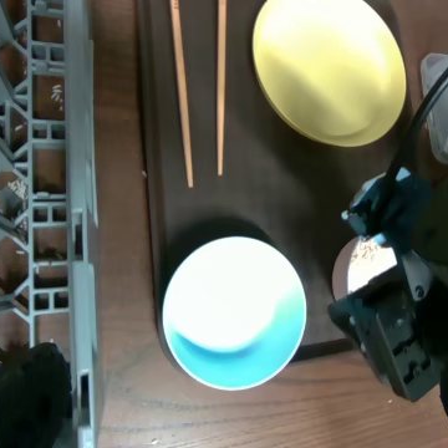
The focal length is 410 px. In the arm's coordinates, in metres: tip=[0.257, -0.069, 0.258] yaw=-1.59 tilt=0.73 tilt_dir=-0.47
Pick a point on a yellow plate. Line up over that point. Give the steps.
Yellow plate: pixel (327, 54)
Going straight down, the gripper lands at: (136, 317)
Gap right in the picture: about 0.183 m
Gap up in the picture: about 0.283 m
Picture right, in the arm's axes = (cos(yaw), sin(yaw)) = (cos(-1.59), sin(-1.59)) = (-0.019, -1.000)
Picture up, in the arm's axes = (-sin(yaw), cos(yaw)) = (1.000, -0.019)
Move = gap right * picture right + gap up * picture up = 0.183 * (-0.019, -1.000) + 0.283 * (1.000, -0.019) = (0.280, -0.188) m
Target = tip + move = (0.257, -0.069) + (0.280, -0.188) = (0.537, -0.257) m
Distance to move = sqrt(0.280^2 + (-0.188)^2) = 0.337 m
Lined up to begin with (within 0.02 m)? 0.337 >= 0.02, so no
